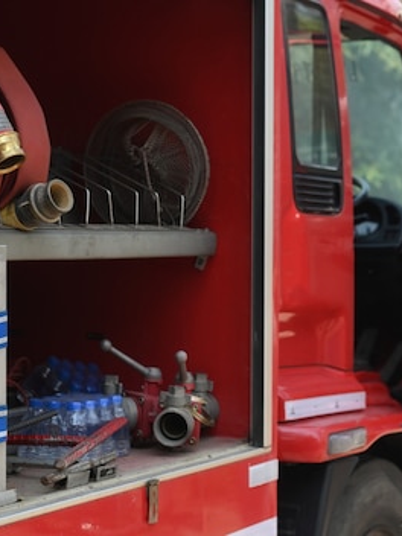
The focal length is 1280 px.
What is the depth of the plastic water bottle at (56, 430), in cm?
346.5
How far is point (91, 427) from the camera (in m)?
3.504
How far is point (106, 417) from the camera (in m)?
3.553
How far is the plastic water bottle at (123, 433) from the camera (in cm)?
362.7
